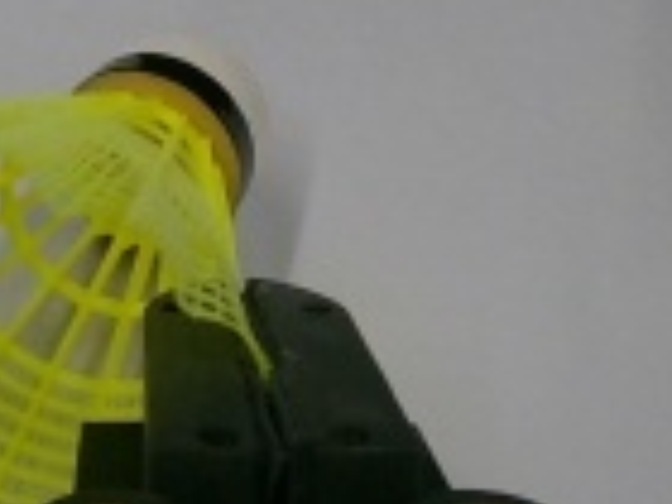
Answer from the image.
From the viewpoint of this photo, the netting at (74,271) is 129mm away.
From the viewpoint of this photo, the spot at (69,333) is 124mm away.
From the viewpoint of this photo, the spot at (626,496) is 138mm away.
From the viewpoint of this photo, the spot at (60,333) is 126mm away.
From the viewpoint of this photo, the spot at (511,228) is 162mm away.
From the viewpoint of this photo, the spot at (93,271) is 130mm away.
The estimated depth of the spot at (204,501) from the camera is 79mm.
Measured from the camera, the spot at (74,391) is 117mm away.
